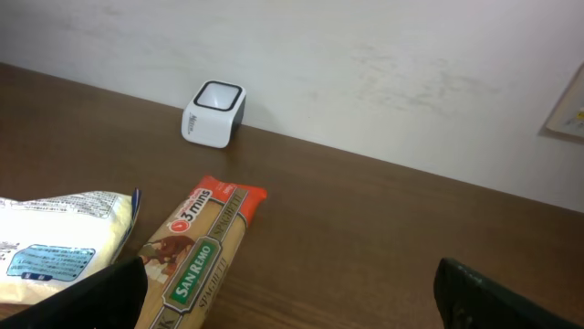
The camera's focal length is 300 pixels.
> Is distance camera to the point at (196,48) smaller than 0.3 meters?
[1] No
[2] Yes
[1] No
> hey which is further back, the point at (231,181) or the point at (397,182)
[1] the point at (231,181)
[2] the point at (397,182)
[2] the point at (397,182)
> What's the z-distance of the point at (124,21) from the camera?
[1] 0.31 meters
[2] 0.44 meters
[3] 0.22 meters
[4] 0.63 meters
[4] 0.63 meters
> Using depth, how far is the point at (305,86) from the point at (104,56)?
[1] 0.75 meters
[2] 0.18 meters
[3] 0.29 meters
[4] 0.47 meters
[4] 0.47 meters
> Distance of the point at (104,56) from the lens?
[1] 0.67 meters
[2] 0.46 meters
[1] 0.67 meters
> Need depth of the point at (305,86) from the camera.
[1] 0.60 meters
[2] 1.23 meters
[1] 0.60 meters
